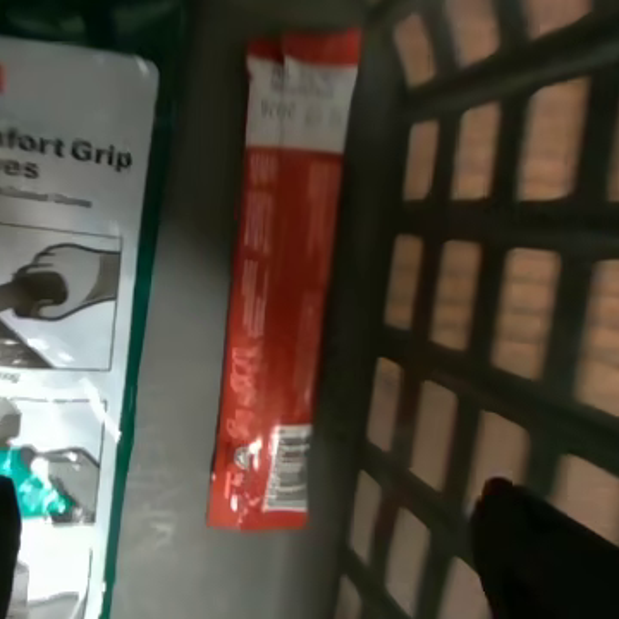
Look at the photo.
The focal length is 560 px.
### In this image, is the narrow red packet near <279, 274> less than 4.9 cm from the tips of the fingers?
nope

